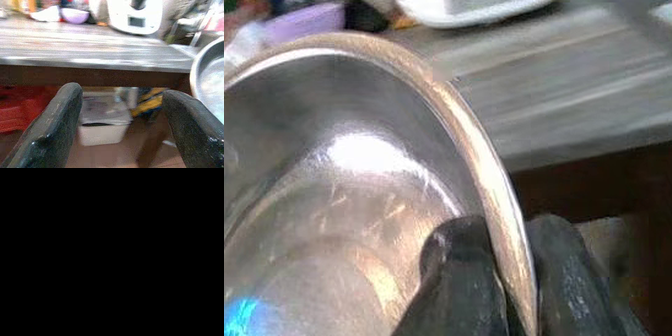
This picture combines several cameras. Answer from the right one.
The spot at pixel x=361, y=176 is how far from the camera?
The camera is 14.6 cm from the spot at pixel x=361, y=176.

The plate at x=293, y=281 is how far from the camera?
The camera is 15.4 cm from the plate at x=293, y=281.

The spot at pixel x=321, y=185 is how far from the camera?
The camera is 15.5 cm from the spot at pixel x=321, y=185.

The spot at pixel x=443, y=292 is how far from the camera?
The camera is 6.8 cm from the spot at pixel x=443, y=292.

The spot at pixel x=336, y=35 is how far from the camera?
The camera is 12.2 cm from the spot at pixel x=336, y=35.

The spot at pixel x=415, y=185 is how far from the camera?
The camera is 13.3 cm from the spot at pixel x=415, y=185.

